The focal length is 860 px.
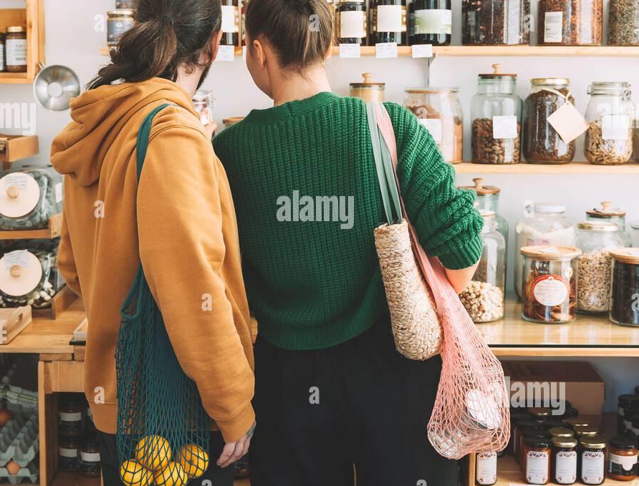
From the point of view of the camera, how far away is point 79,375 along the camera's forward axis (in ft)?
7.19

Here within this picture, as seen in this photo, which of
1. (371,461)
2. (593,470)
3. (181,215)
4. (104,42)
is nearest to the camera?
(181,215)

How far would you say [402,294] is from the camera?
143 centimetres

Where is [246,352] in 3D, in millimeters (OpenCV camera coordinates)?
(-124, 186, 1449)

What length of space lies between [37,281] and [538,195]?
1.53 m

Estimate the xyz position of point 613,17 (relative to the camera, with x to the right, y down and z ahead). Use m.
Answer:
(0.84, -0.65, 2.47)

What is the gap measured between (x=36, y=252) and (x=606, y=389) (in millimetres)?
1781

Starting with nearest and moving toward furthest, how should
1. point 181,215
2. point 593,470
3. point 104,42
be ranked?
point 181,215, point 593,470, point 104,42

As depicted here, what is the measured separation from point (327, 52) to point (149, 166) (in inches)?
16.1

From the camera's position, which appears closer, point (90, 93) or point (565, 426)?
point (90, 93)

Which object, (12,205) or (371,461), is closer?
(371,461)

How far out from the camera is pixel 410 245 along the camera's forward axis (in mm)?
1458

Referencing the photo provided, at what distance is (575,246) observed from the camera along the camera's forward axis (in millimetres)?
2547

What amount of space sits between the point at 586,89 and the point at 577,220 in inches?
16.0

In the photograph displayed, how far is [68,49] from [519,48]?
4.45 feet

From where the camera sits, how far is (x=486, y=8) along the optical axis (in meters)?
2.44

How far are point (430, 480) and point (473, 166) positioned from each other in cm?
117

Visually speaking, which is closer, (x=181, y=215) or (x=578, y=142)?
(x=181, y=215)

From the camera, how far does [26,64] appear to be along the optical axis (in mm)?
2523

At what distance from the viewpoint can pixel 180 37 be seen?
1398mm

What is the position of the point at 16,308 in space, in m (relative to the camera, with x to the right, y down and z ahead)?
(-0.84, 0.18, 2.36)

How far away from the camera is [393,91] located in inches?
104

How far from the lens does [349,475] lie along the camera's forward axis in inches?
61.7
